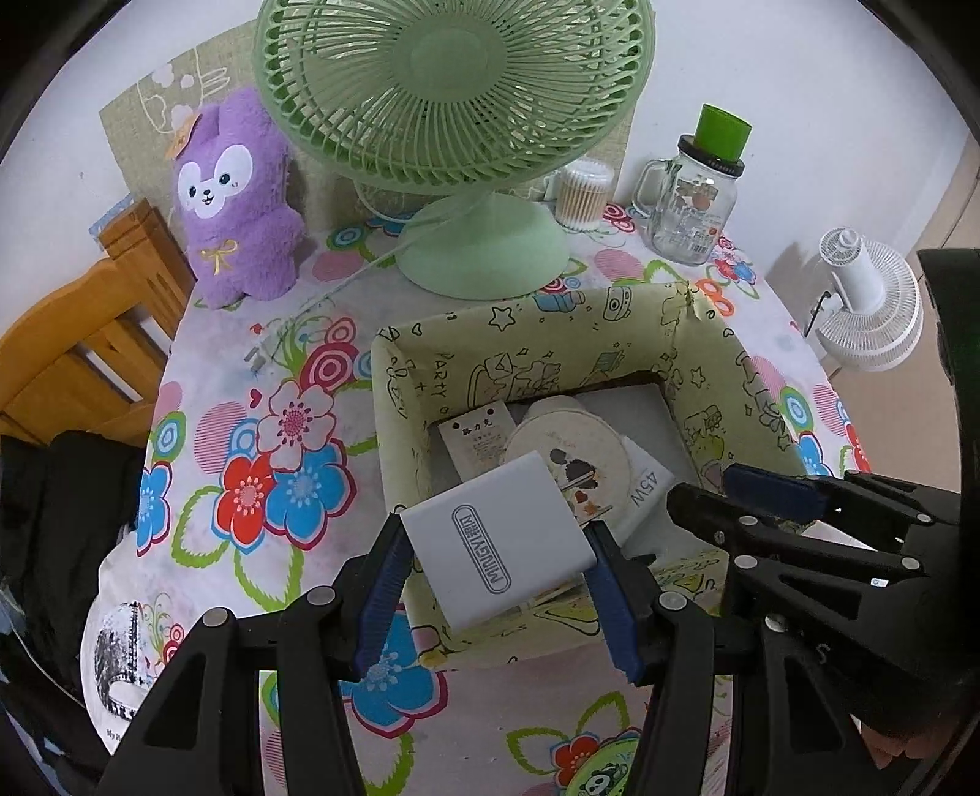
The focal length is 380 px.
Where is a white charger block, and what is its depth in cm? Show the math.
Position in the image: (498, 540)
Endpoints: (425, 574), (568, 507)
Span in the image = √((568 - 425)² + (574 - 507)²) = 158 px
Real span ≈ 4.4 cm
Distance from the camera = focal length · real span / span in the image = 380 · 4.4 / 158 = 10.6 cm
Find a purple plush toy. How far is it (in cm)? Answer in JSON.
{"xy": [239, 222], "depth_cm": 24.1}
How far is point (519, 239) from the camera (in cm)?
32.7
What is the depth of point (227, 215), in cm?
22.9
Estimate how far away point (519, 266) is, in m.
0.319
